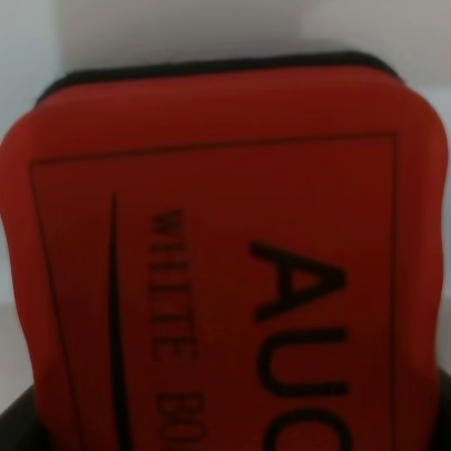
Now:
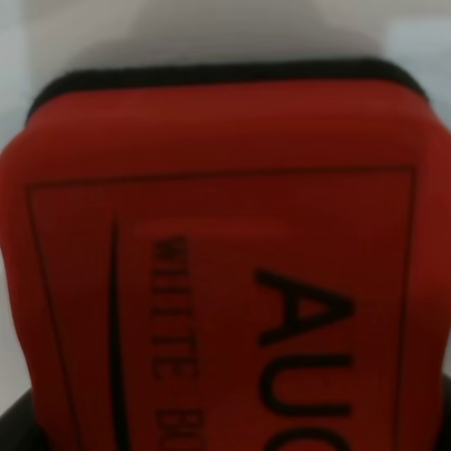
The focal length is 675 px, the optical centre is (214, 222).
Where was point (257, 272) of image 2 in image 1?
moved
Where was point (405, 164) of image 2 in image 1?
moved
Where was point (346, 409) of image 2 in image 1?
moved
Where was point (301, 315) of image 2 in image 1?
moved
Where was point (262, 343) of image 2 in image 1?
moved
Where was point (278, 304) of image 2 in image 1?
moved
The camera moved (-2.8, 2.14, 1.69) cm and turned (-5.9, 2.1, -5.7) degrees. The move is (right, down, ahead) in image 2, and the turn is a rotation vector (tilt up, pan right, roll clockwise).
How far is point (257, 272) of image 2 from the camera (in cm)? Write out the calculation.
Match in image 1: it moved, so can't triangulate
Depth by eye ≈ 8.0 cm
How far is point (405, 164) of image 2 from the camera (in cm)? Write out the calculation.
Match in image 1: it moved, so can't triangulate
Depth by eye ≈ 7.5 cm
